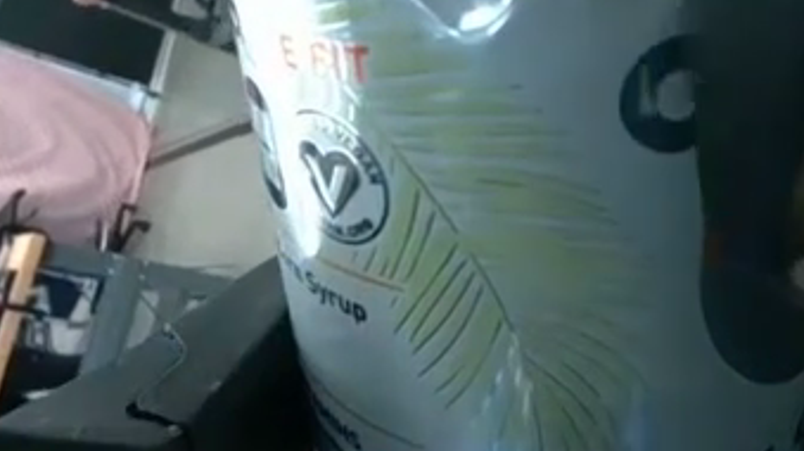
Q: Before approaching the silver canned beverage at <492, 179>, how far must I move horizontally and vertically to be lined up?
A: 0.8 cm left, 3.1 cm up
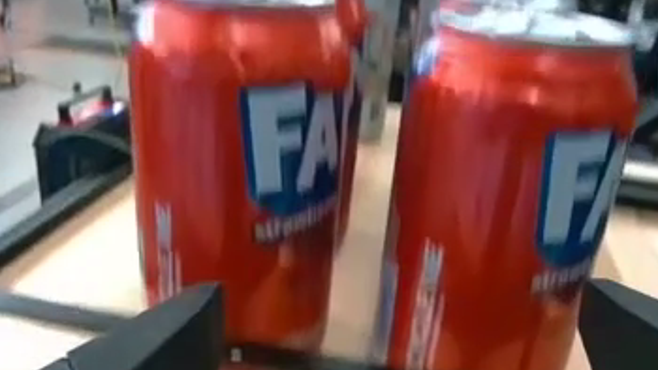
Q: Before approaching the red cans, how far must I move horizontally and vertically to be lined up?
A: 2.8 cm right, 0.3 cm up
